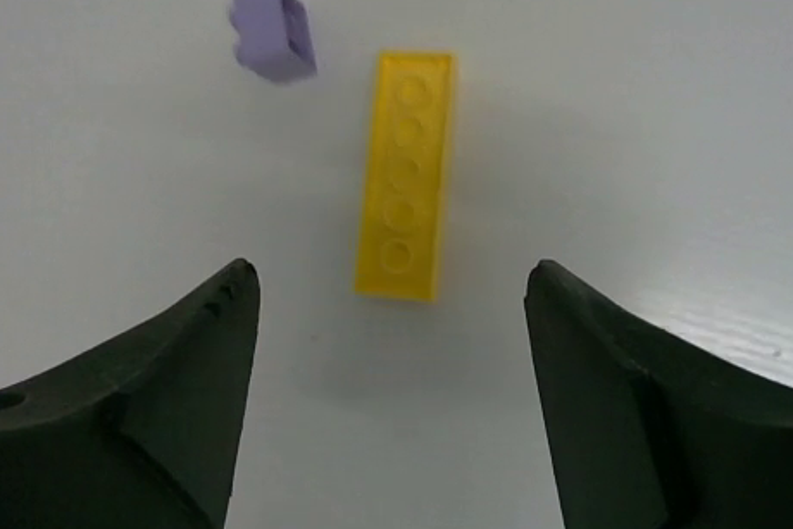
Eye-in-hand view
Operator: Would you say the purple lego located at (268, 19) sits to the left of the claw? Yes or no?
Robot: Yes.
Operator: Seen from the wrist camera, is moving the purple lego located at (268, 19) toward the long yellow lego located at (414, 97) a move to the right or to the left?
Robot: Right.
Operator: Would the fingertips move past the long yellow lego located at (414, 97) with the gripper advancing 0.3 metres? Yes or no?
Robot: Yes.
